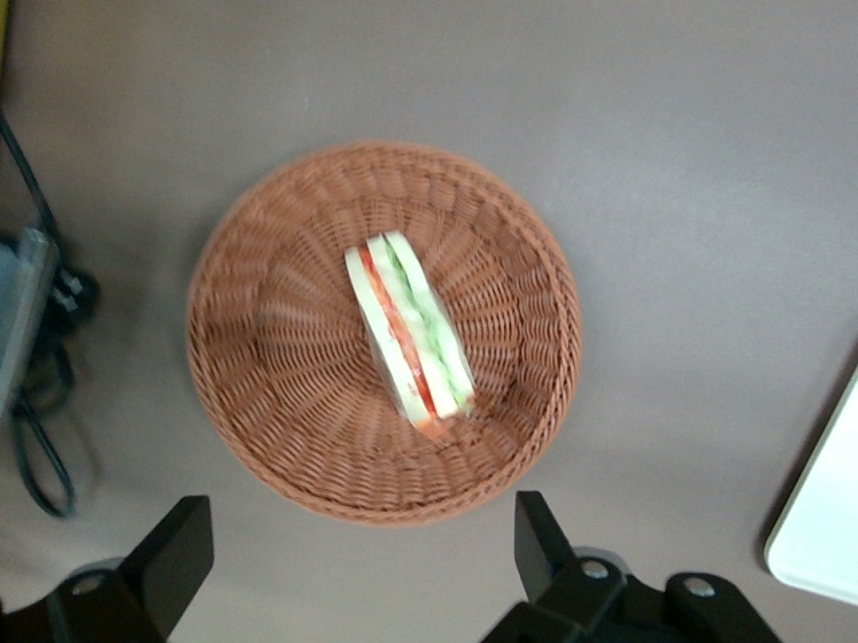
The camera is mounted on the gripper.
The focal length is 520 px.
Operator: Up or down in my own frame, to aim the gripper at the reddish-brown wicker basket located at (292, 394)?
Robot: down
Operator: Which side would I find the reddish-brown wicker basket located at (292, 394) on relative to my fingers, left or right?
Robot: left
